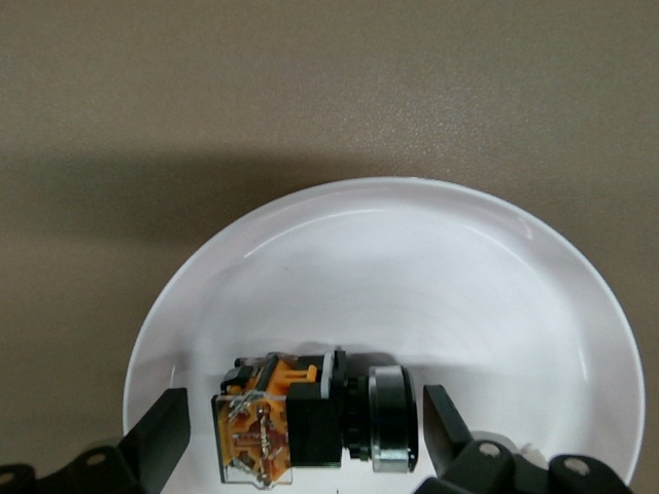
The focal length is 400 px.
- Quick one: depth of pixel (309, 193)? Roughly is fine.
- About 127 millimeters
- From where the camera stands, is pixel (44, 390) or the black-and-orange switch at (298, 418) closer?
- The black-and-orange switch at (298, 418)
- What's the depth of pixel (263, 143) in this frame? Roughly is fine.
- About 140 millimeters
- Who's farther from the camera here, pixel (394, 431) or pixel (258, 337)?
- Pixel (258, 337)
- Pixel (309, 193) from the black-and-orange switch at (298, 418), distance? Roughly is fine.
- About 72 millimeters
- Let me check the distance from pixel (258, 337) to pixel (305, 402). Roughly is fine.
- About 35 millimeters
- the depth at pixel (305, 402)? Roughly is fine.
- About 128 millimeters
